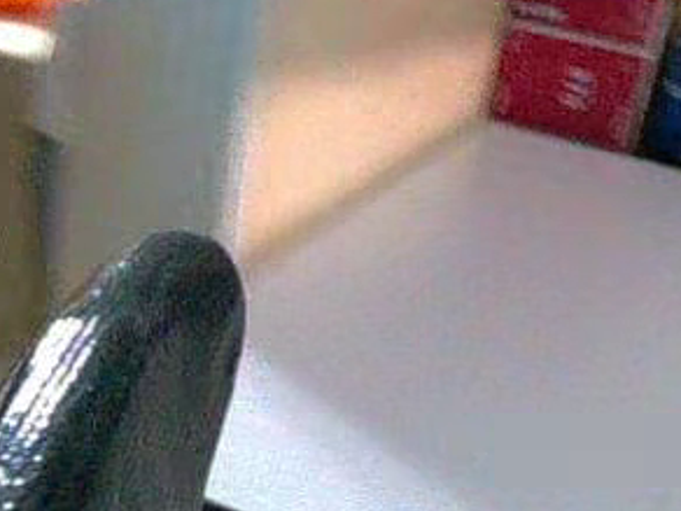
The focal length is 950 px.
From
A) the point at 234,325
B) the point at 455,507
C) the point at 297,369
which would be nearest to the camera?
the point at 234,325

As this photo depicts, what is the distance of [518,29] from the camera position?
930mm

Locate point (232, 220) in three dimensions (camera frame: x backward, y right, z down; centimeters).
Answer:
(-45.1, -5.1, -1.7)

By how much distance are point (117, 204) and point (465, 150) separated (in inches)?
15.20

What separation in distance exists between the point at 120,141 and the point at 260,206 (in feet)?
0.249

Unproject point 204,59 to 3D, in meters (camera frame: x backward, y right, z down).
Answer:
(-0.421, -0.060, -0.087)

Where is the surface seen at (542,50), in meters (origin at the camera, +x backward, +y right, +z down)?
(-0.929, 0.203, -0.206)

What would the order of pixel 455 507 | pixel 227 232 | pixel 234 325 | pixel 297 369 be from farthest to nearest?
pixel 227 232 > pixel 297 369 > pixel 455 507 > pixel 234 325

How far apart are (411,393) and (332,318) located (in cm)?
6.4

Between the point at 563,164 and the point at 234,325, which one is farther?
the point at 563,164

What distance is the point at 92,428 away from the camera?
0.223 feet

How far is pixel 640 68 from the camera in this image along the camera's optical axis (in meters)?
0.908

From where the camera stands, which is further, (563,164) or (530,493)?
(563,164)

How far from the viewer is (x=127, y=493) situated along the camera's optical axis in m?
0.071

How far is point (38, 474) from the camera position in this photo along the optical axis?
6.4 cm

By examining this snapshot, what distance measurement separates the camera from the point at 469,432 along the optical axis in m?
0.353

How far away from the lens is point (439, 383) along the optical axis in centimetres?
38.4

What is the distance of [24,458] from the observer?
2.55 inches

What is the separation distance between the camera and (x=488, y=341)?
430 millimetres

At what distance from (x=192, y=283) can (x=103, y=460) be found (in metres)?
0.024

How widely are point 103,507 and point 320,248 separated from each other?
43.5 centimetres

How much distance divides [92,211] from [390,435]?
20.6cm

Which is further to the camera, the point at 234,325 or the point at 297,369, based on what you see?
the point at 297,369
